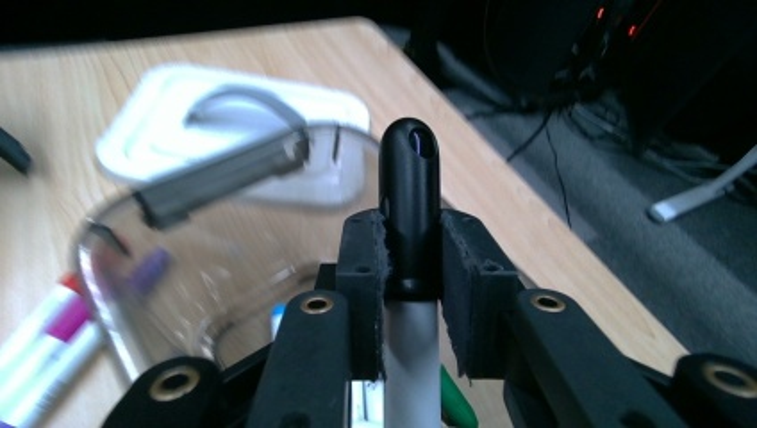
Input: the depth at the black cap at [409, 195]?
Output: 10.8 cm
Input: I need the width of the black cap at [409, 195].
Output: 1.8 cm
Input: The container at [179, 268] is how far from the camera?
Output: 23.1 cm
